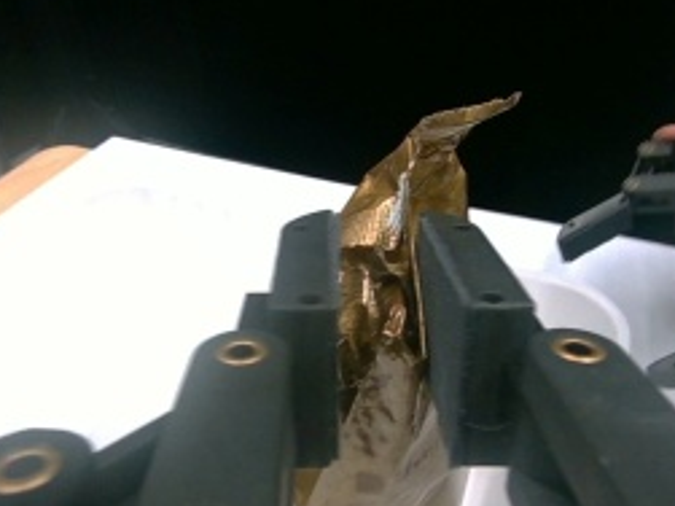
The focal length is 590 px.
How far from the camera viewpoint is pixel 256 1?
1029 millimetres

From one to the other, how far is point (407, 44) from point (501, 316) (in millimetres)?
862

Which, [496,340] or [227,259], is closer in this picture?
[496,340]

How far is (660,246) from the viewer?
1.283ft

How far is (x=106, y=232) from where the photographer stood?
0.407 m

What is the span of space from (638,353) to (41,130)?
1.441 metres

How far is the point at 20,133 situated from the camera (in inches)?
53.93

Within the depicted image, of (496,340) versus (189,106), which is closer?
(496,340)

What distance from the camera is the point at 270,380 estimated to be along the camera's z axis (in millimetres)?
69

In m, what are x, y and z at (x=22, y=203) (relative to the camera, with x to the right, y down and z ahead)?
(-0.233, -0.036, 0.433)

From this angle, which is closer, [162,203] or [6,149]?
[162,203]

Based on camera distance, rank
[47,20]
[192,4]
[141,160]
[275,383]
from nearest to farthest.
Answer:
1. [275,383]
2. [141,160]
3. [192,4]
4. [47,20]

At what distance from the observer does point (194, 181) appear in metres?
0.458

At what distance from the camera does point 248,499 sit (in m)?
0.052

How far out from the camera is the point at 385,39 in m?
0.897

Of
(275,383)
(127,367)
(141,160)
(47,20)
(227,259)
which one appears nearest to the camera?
(275,383)

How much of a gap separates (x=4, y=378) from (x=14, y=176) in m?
0.250

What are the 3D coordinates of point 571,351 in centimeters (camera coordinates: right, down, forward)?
(3.1, 1.3, 7.6)

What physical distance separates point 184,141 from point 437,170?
1.317m

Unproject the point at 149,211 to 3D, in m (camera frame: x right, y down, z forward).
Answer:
(-0.137, -0.030, 0.426)

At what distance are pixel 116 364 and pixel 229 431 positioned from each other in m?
0.276

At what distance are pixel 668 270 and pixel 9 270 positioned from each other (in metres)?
0.422

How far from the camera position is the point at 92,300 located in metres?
0.353
